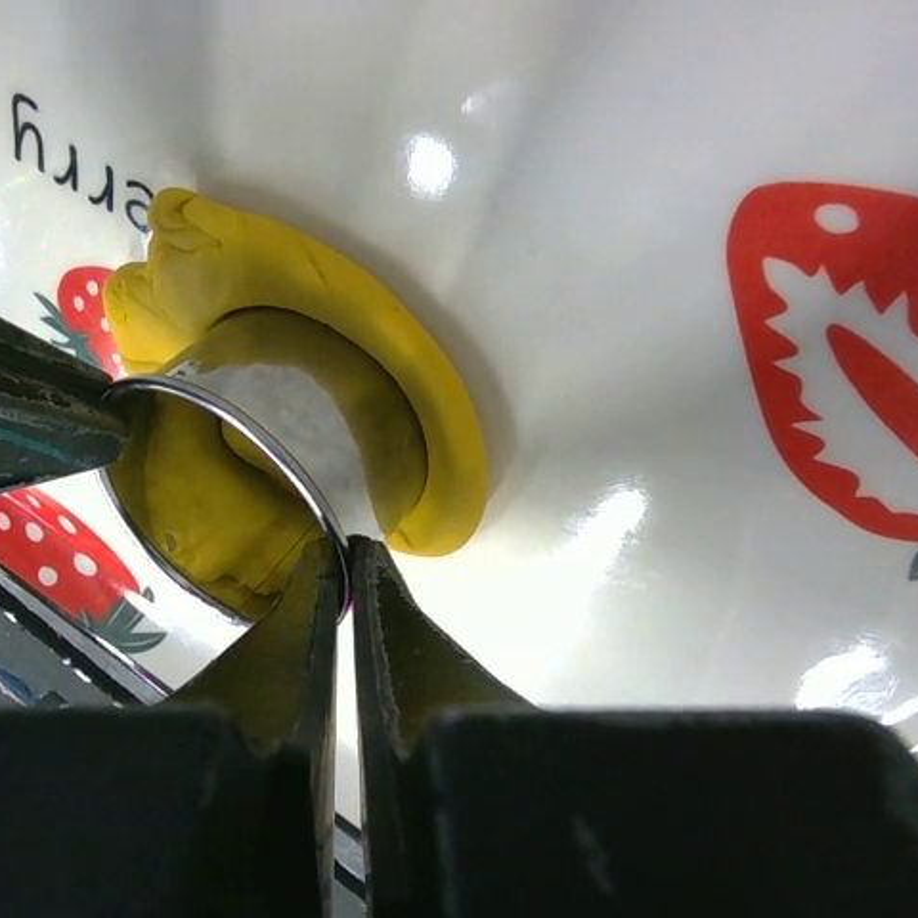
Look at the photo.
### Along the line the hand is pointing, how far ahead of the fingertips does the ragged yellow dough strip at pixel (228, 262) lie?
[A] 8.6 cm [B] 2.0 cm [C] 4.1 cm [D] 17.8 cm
[C] 4.1 cm

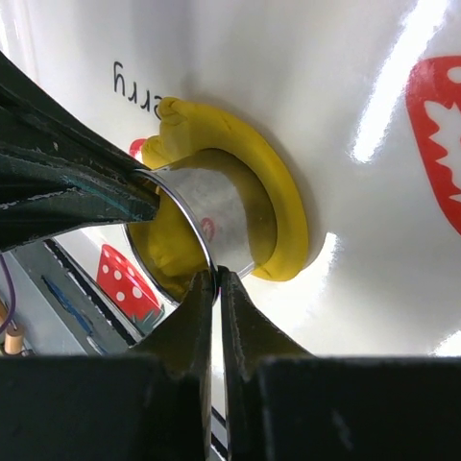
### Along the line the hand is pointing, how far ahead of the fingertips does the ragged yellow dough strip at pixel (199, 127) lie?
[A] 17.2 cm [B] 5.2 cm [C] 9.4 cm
[B] 5.2 cm

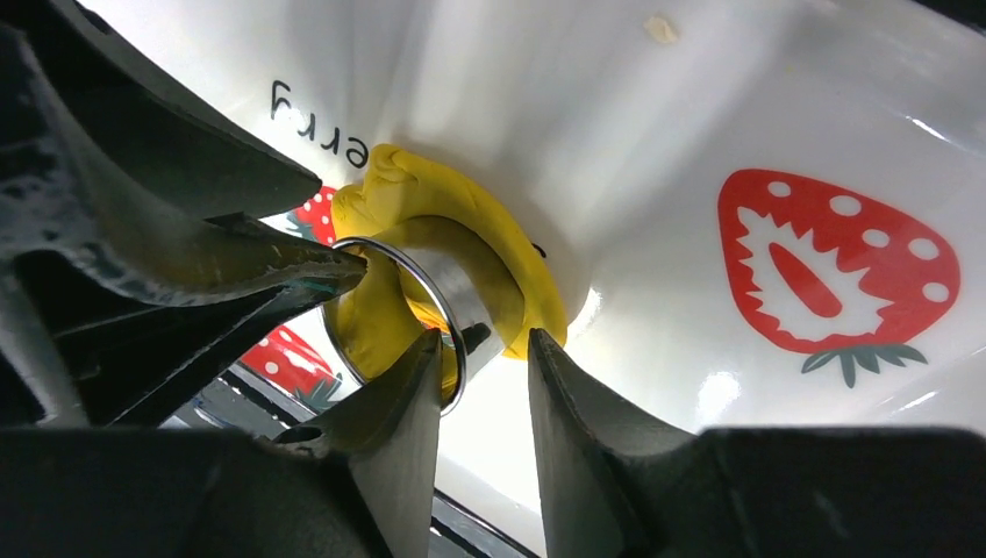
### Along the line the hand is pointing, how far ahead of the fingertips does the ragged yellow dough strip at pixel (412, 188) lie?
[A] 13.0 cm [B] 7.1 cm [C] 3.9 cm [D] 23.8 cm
[C] 3.9 cm

